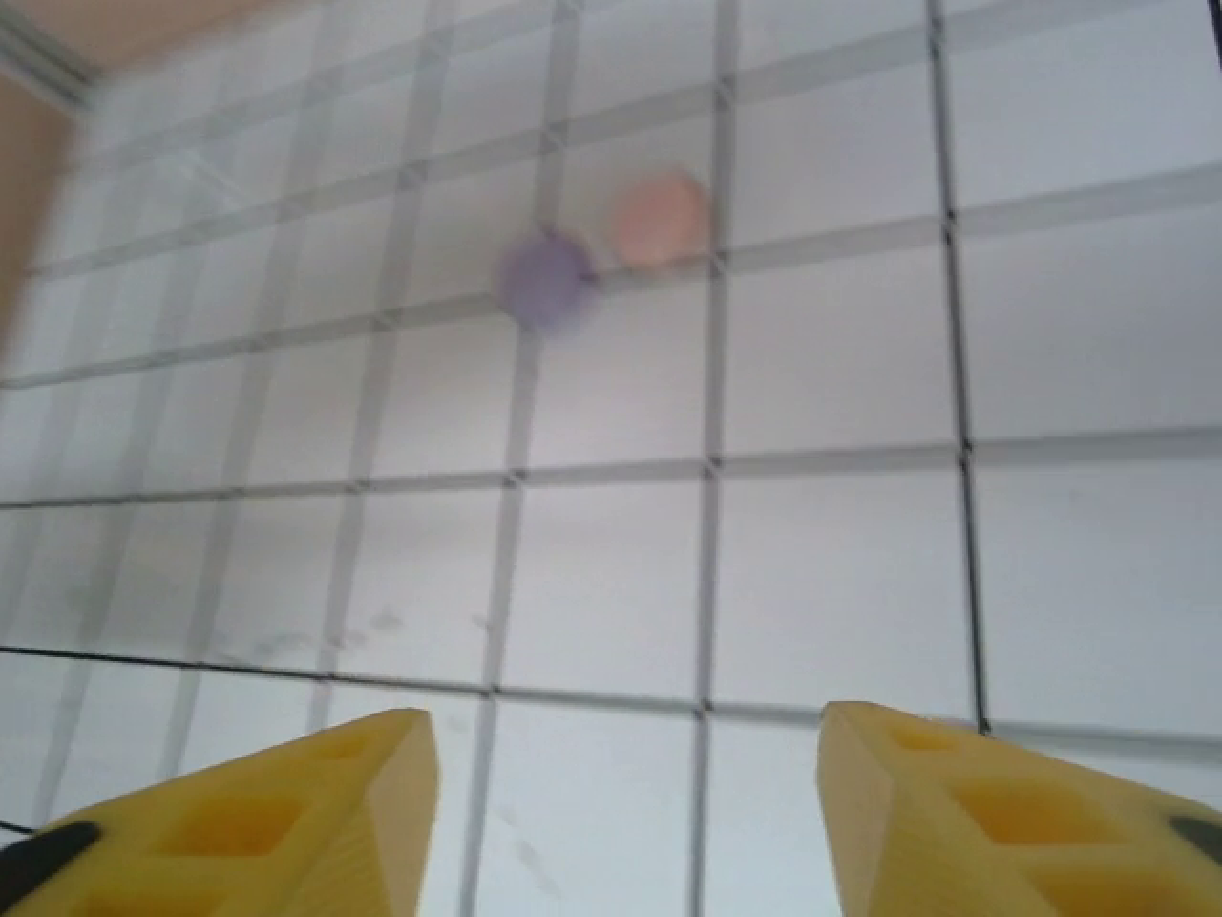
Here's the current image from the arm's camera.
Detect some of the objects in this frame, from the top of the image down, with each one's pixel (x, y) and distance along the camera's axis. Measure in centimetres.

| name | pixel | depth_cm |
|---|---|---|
| pink round object | [665, 220] | 35.4 |
| purple round object | [545, 279] | 37.1 |

